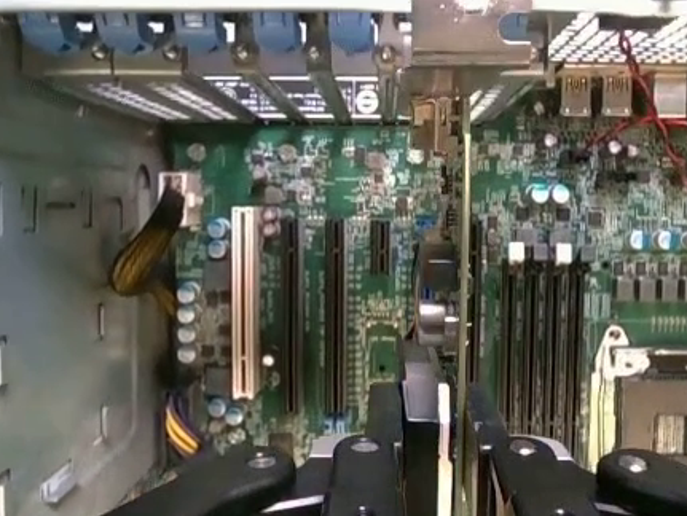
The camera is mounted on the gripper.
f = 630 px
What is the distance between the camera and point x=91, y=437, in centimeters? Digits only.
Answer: 23.6
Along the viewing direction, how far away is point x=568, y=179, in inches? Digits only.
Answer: 11.0
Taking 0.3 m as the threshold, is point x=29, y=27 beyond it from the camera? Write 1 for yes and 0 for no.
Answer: 0
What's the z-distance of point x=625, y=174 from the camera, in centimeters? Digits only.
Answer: 26.8
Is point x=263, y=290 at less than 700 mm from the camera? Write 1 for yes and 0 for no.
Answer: 1
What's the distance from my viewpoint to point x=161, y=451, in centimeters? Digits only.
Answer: 30.3
